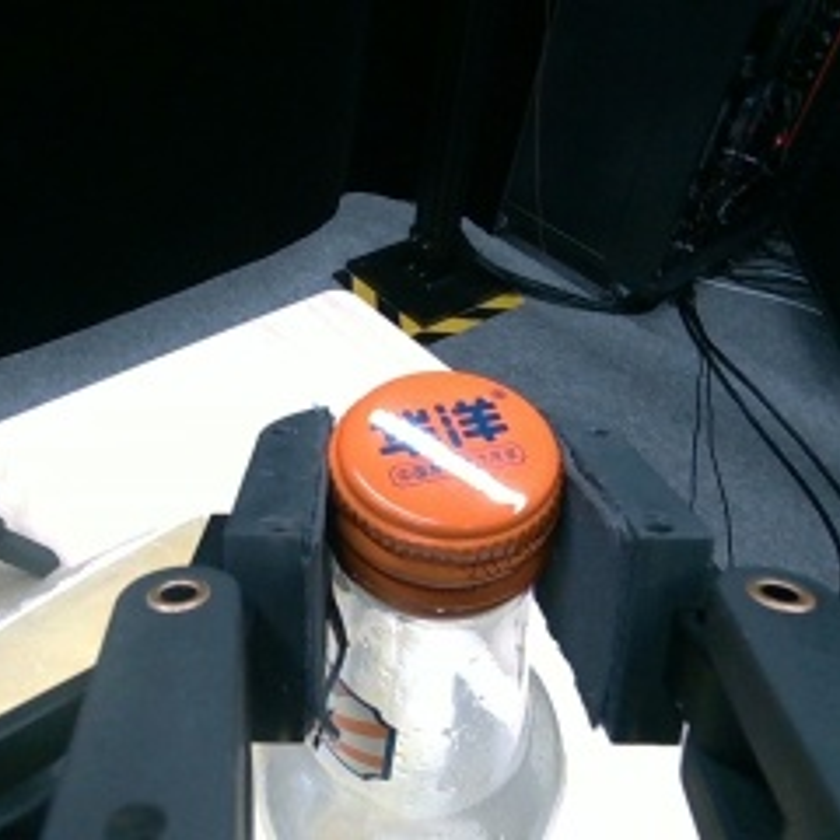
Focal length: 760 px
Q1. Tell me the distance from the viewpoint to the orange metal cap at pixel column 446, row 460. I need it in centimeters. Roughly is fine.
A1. Somewhere near 9 centimeters.

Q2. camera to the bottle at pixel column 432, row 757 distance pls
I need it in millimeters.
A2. About 100 millimeters from the camera.

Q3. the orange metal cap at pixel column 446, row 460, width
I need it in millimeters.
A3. It's about 26 millimeters across.

